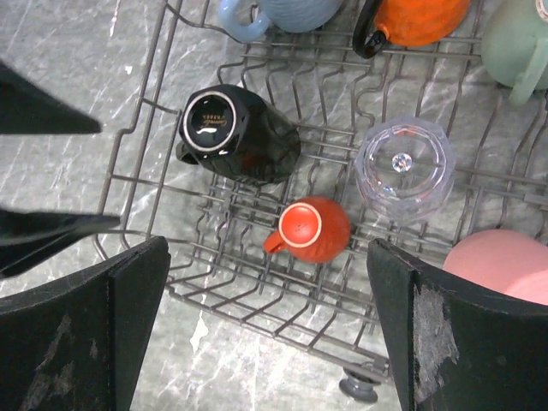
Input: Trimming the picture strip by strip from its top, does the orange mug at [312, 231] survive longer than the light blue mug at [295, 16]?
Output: yes
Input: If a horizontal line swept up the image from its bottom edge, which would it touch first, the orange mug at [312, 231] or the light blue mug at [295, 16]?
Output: the orange mug
